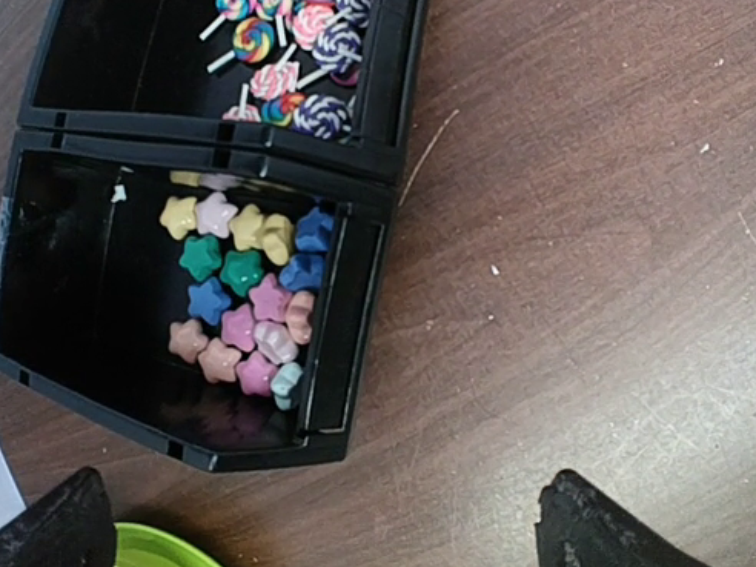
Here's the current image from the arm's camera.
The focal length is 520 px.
[INFO] gripper tip distance to the black tray at (89, 281): 23.2 centimetres
